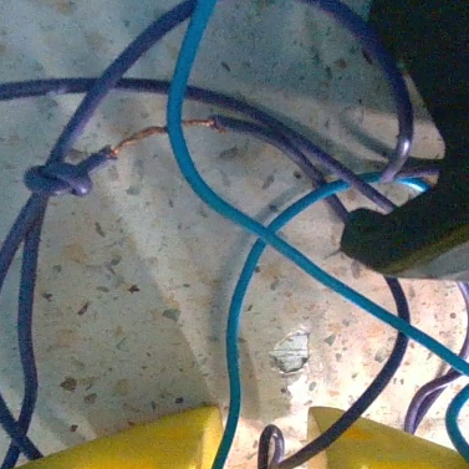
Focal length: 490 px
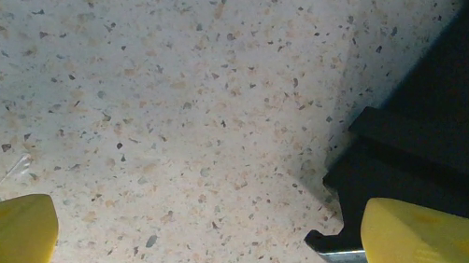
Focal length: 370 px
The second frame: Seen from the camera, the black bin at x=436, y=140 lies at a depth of 13.2 centimeters.
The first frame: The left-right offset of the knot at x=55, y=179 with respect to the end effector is 2.7 centimeters to the left.
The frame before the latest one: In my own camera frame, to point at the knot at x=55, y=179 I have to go up.
